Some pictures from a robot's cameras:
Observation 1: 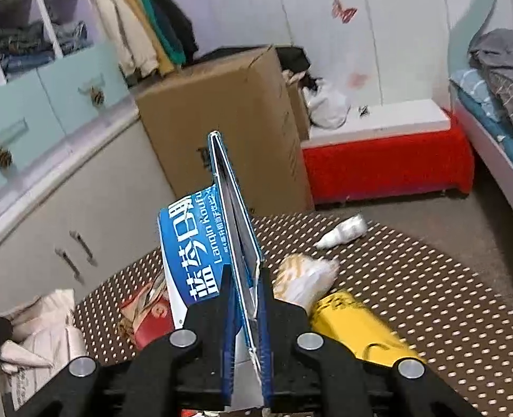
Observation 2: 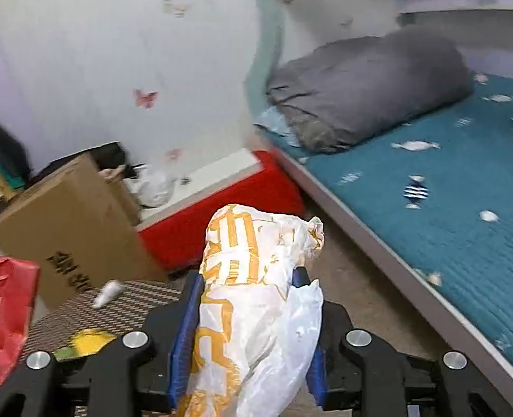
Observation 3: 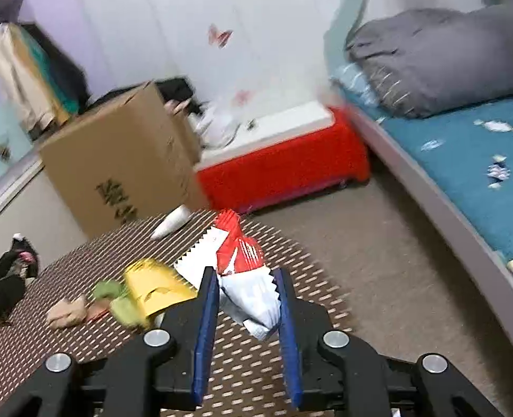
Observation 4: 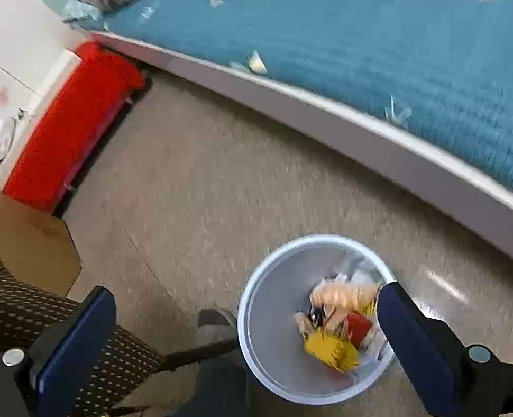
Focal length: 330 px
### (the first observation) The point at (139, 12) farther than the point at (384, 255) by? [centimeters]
Along the optical axis, the point at (139, 12) is offset behind the point at (384, 255) by 70.7 centimeters.

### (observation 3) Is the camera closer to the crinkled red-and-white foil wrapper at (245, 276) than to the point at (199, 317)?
Nope.

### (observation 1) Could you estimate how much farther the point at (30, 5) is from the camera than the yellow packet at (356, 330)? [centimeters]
How much farther the point at (30, 5) is than the yellow packet at (356, 330) from the camera: 49.5 centimeters.

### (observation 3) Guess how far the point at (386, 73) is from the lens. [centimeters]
Along the camera's viewing axis, the point at (386, 73) is 108.7 centimeters out.

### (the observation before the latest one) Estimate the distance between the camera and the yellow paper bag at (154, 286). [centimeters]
The yellow paper bag at (154, 286) sits 29.9 centimeters from the camera.

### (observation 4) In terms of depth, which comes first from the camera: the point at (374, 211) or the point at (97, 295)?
Comparing the point at (374, 211) and the point at (97, 295), the smaller distance from the camera belongs to the point at (97, 295).

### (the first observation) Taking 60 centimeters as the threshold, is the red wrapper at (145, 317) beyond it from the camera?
Nope.

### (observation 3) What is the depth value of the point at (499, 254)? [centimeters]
The range from the camera to the point at (499, 254) is 54.2 centimeters.

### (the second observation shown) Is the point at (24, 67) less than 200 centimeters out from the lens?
Yep.

